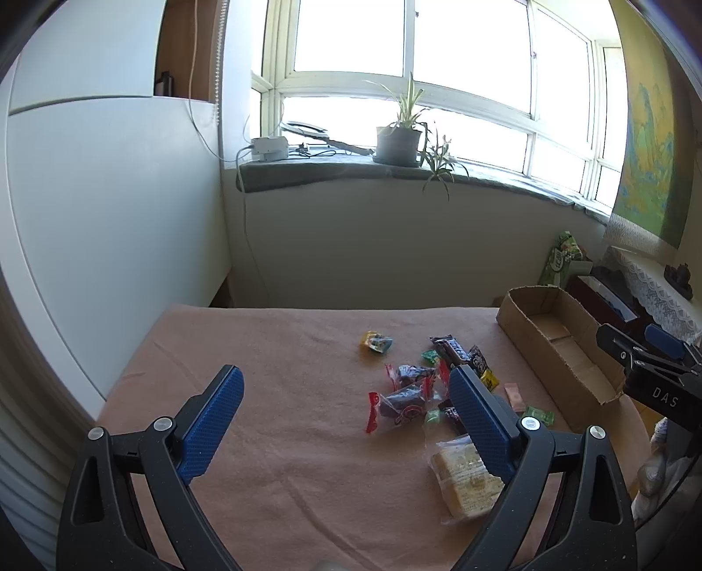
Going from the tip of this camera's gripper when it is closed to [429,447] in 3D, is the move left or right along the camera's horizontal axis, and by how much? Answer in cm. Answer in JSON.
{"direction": "right", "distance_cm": 9.0}

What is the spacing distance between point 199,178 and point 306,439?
0.61 m

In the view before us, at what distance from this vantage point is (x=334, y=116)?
4.035 ft

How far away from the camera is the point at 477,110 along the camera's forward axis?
1.17m

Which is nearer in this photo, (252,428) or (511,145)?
(252,428)

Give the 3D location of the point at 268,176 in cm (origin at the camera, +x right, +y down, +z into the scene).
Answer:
(-21.6, -32.1, 68.2)

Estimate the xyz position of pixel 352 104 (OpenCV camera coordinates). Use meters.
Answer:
(0.035, -1.002, 1.194)

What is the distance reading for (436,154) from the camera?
22.55 inches

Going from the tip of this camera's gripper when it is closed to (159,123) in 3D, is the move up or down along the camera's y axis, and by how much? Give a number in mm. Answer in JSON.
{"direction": "up", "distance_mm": 346}

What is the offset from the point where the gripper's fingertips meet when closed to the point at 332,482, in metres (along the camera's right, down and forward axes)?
(-0.013, 0.148, 0.083)

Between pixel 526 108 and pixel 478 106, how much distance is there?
17.40 inches

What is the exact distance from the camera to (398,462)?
0.23 metres

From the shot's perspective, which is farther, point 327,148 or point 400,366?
point 327,148

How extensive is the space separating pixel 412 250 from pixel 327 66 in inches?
45.05

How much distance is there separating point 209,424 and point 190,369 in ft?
1.00

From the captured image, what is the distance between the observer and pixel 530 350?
33.4cm

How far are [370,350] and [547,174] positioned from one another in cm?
194.0

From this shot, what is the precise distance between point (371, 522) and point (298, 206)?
73.1 centimetres

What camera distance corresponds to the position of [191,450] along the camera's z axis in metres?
0.06

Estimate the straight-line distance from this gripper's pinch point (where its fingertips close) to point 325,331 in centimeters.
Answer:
27.5

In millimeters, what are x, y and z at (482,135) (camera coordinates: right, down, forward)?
(820, -940, 1276)

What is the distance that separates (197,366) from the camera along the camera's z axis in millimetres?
326

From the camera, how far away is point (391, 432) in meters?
0.27

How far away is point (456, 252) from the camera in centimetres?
83.7

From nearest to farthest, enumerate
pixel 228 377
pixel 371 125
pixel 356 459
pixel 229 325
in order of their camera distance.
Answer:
1. pixel 228 377
2. pixel 356 459
3. pixel 229 325
4. pixel 371 125

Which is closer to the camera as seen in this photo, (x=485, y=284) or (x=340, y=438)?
(x=340, y=438)

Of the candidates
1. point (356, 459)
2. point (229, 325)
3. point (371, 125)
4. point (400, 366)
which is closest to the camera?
point (356, 459)
